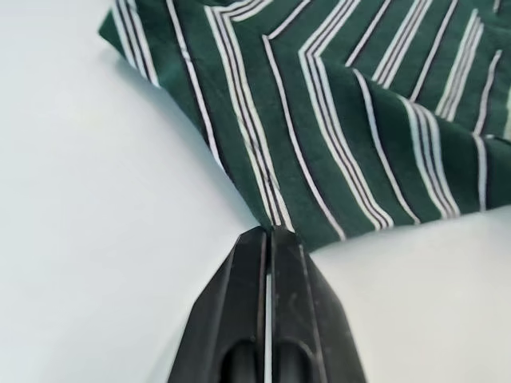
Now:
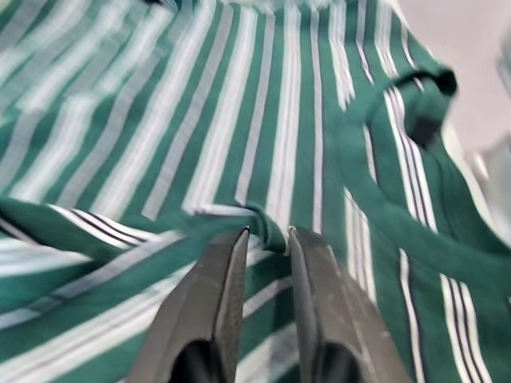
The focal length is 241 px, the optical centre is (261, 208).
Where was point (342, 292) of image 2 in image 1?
on the gripper
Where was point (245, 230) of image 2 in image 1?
on the gripper
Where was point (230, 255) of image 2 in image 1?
on the gripper
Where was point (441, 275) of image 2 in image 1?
out of view
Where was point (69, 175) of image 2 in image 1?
out of view
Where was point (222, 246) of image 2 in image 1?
on the gripper
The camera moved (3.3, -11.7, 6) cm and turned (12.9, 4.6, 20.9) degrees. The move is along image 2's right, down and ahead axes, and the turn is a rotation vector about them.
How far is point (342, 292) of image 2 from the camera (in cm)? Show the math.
Match in image 1: it moves with the camera, so can't triangulate
Depth by eye: about 6.2 cm
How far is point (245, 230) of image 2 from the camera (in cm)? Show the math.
Match in image 1: it moves with the camera, so can't triangulate
Depth by eye: about 8.6 cm
